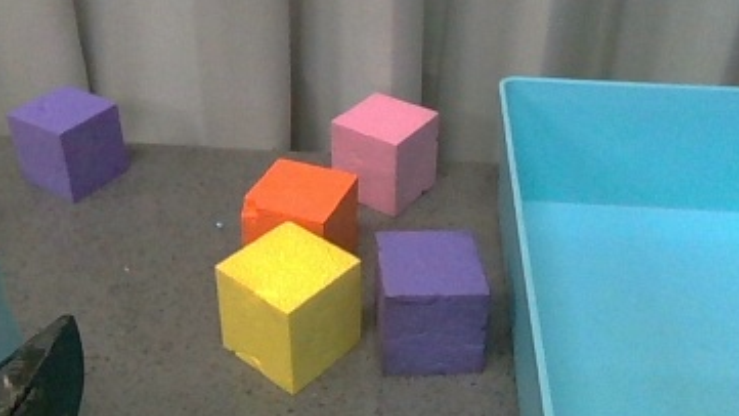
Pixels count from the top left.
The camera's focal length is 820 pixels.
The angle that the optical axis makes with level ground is 34°.
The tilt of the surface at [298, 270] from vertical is 89°.
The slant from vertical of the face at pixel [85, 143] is 2°.
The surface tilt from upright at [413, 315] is 2°.
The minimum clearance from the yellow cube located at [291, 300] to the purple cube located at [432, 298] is 1.0 cm.
